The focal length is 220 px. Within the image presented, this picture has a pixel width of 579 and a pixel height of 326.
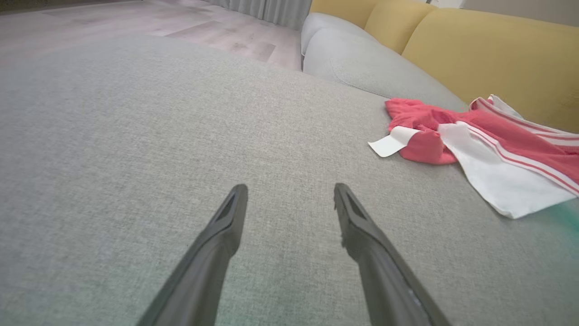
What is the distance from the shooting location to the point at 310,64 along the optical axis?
1106 millimetres

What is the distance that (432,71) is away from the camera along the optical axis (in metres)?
1.105

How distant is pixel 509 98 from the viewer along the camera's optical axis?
68.2cm

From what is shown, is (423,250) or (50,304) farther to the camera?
(423,250)

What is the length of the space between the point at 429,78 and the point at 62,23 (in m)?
2.007

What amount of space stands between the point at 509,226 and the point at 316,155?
0.204 metres

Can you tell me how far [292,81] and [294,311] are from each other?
0.305 metres

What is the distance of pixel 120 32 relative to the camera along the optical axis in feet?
4.402

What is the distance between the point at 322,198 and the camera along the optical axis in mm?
176

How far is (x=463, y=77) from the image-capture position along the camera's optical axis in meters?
0.898

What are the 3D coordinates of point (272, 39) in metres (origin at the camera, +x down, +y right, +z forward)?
(-1.403, -0.178, 2.305)

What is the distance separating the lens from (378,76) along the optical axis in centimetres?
66.3

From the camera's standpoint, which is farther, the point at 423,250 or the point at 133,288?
the point at 423,250

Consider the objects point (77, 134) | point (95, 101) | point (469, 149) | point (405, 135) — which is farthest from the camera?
point (469, 149)

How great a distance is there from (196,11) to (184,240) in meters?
3.029

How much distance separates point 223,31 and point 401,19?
1.517 m

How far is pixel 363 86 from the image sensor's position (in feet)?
2.037

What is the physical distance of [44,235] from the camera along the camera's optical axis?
11.4 cm

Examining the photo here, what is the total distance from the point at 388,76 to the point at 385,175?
0.590m

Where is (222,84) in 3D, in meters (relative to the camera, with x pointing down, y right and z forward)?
(-0.108, -0.082, 0.269)

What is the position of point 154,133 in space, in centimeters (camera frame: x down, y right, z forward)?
(-3.2, -10.9, 17.8)

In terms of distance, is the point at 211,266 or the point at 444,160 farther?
the point at 444,160

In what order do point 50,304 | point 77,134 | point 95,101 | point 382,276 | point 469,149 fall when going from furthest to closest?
point 469,149 > point 95,101 > point 77,134 > point 50,304 > point 382,276
